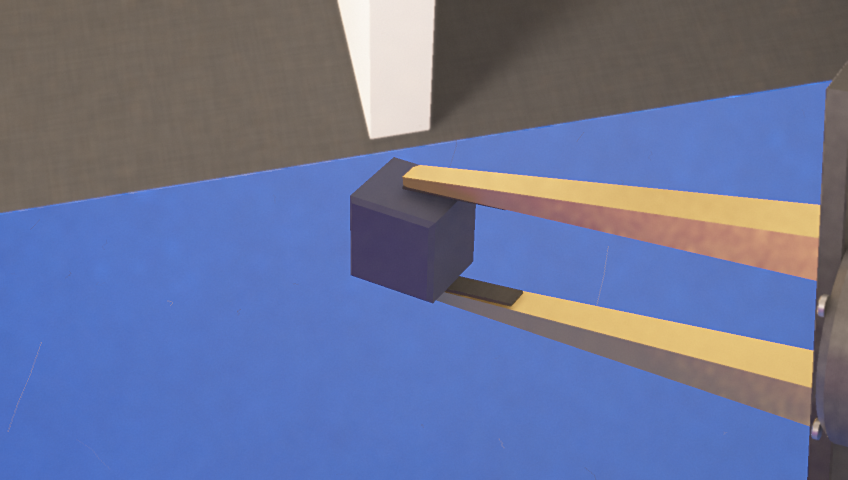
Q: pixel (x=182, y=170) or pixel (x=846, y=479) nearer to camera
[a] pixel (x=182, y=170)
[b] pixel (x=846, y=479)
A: b
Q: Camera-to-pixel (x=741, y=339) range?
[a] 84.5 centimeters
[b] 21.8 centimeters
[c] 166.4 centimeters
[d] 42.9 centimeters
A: d
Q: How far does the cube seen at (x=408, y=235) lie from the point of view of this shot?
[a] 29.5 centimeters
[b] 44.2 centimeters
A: b
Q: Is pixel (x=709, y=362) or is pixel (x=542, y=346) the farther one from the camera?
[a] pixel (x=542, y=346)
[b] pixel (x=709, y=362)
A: a
